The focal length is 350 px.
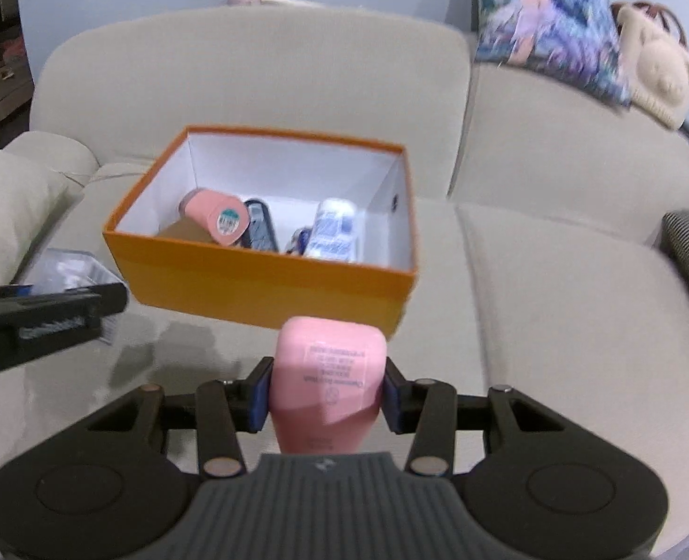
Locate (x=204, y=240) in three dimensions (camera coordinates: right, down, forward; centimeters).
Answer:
(-15.8, -4.4, 37.9)

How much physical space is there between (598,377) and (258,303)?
1.466 feet

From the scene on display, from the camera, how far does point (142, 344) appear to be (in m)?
0.345

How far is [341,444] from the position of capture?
4.74 inches

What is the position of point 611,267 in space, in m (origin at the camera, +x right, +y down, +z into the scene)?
(0.507, -0.024, 0.529)

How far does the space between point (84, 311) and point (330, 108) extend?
0.513 m

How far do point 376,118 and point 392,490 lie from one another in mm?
574

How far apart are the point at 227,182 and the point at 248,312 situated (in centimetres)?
21.0

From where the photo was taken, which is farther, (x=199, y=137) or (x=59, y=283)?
(x=199, y=137)

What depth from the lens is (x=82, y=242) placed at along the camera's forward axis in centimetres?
43.0

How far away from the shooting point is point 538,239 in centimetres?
54.5

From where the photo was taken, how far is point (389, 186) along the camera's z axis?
0.435 metres

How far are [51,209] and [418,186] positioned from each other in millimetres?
633

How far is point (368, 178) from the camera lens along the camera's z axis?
1.427 ft

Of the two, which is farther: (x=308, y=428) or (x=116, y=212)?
(x=116, y=212)

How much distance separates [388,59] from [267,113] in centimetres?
22.2

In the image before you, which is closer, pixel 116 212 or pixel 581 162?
pixel 116 212

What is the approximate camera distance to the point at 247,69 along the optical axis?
50.8 cm

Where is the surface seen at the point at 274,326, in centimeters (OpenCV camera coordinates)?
(-7.4, 4.9, 36.9)

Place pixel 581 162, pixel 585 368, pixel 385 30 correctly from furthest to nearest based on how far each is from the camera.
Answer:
pixel 581 162
pixel 385 30
pixel 585 368

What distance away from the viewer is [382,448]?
0.305 m

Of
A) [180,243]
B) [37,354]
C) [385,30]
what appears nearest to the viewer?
[37,354]

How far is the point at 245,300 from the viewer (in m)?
0.335
